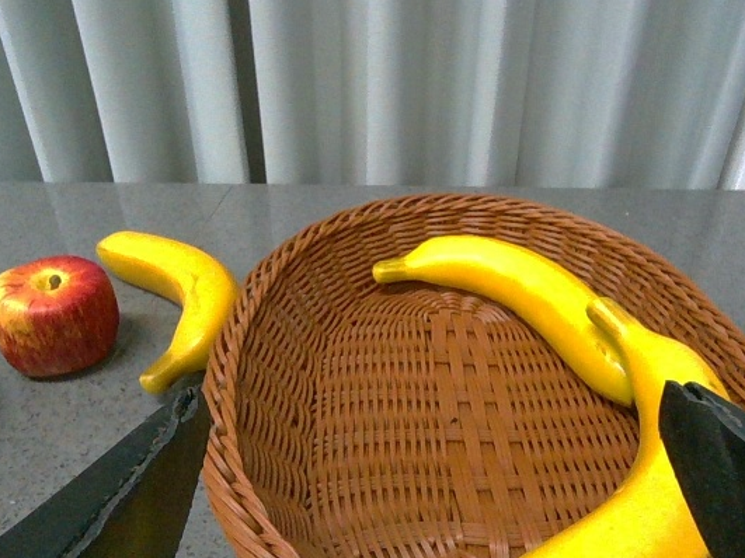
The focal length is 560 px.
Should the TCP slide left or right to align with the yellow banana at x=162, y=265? Left.
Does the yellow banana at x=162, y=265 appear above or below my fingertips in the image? The yellow banana at x=162, y=265 appears above the fingertips in the image.
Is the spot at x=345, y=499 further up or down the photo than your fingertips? In the photo, the spot at x=345, y=499 appears further down.
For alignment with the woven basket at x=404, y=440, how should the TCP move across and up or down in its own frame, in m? Aligning the claw with the woven basket at x=404, y=440 in the tool frame takes 0.008 meters to the right and 0.144 meters down.
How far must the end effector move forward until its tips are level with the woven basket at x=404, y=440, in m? Close to 0.125 meters.
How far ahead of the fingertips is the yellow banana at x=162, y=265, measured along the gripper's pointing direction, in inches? Still 10.4 inches.
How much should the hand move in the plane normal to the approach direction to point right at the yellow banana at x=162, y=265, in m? Go 0.156 meters to the left and 0.121 meters down.
